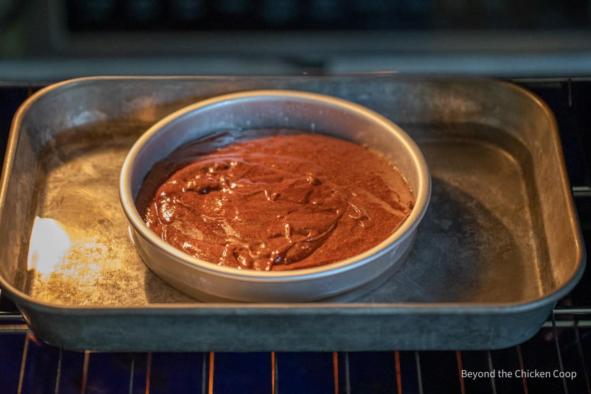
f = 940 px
1. What's the depth to the metal cake pan rim at (294, 273)?
22.7 inches.
2. How far from the camera would you say the point at (579, 131) is?
28.1 inches.
3. What's the distance to the point at (213, 134) from the camera position?
28.0 inches.
4. Straight-line distance, the metal cake pan rim at (294, 273) to the point at (213, 134)?
6.9 inches.
5. Are the camera and the point at (220, 188) separated by more than 60 inches?
No.
6. What's the depth to the point at (87, 125)?
28.4 inches.
7. What's the as-the-crow-flies distance from the point at (579, 131) to the point at (87, 125)?
14.8 inches.
